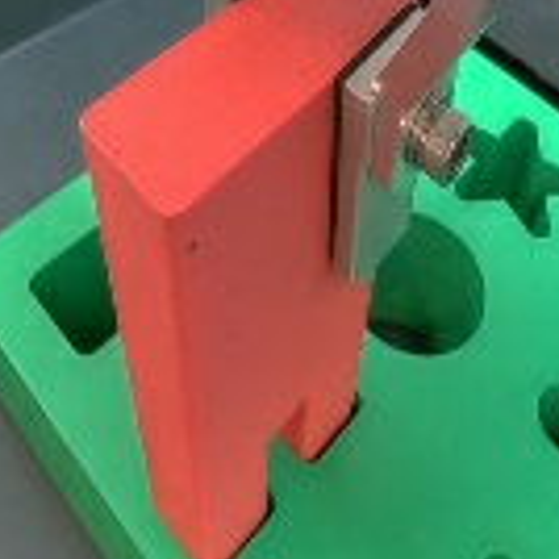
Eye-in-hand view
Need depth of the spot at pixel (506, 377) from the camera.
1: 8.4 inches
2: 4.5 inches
1
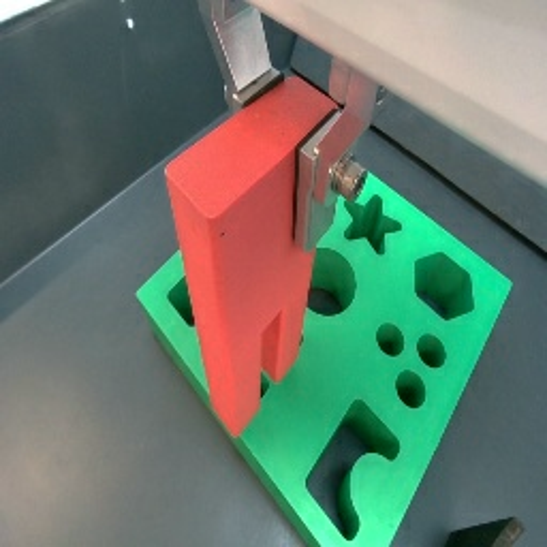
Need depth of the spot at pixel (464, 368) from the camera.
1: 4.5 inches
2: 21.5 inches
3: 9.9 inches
3
